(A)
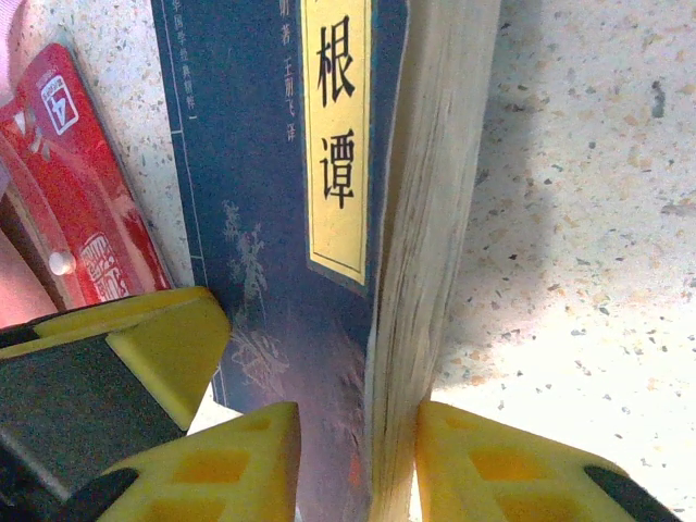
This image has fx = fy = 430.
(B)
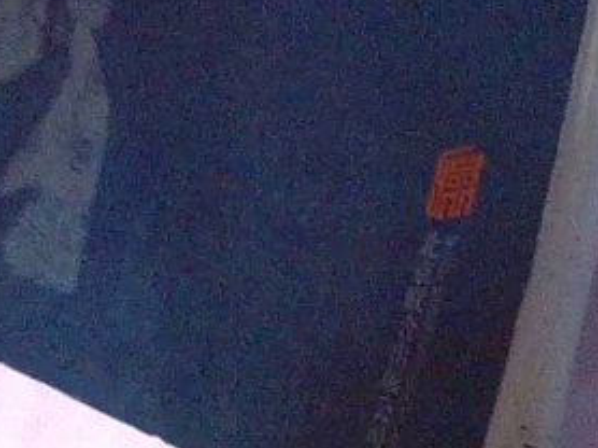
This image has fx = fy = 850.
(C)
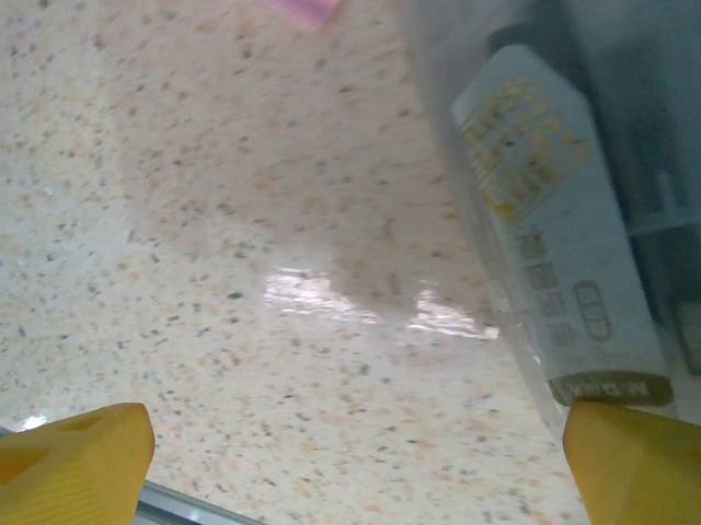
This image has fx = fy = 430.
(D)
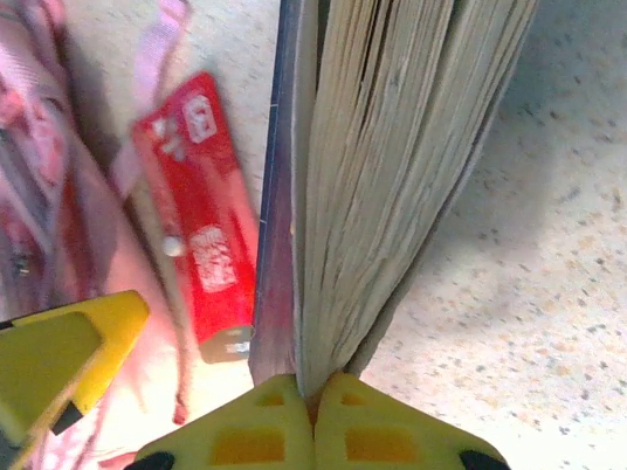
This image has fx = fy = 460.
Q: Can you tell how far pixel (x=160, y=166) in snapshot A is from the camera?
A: Around 18.3 cm.
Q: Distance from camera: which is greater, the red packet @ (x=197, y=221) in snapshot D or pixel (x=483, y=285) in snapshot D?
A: The red packet @ (x=197, y=221) in snapshot D.
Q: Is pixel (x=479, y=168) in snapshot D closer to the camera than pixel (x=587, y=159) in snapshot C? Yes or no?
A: No.
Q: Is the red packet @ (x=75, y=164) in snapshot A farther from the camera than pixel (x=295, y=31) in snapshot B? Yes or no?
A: Yes.
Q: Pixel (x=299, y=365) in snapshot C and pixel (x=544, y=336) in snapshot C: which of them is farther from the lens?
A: Pixel (x=299, y=365) in snapshot C.
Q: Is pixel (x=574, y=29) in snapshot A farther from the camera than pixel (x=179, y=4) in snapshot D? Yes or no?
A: No.
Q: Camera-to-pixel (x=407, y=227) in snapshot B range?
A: Around 8.7 cm.
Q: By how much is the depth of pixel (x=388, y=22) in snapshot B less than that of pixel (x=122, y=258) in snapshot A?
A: 10.7 cm.
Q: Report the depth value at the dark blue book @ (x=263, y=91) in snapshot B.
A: Around 9.8 cm.
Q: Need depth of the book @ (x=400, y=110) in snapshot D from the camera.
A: Around 8.4 cm.
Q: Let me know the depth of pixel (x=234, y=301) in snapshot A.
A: Around 15.8 cm.
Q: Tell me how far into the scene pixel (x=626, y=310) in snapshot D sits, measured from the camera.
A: Around 14.9 cm.
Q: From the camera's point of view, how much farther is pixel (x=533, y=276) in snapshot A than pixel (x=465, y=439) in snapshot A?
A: Around 4.6 cm.
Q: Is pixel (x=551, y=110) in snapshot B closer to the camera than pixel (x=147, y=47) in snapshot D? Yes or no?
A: Yes.
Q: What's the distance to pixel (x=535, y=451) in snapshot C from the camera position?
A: Around 11.6 cm.
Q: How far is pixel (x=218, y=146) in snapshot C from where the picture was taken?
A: Around 12.6 cm.
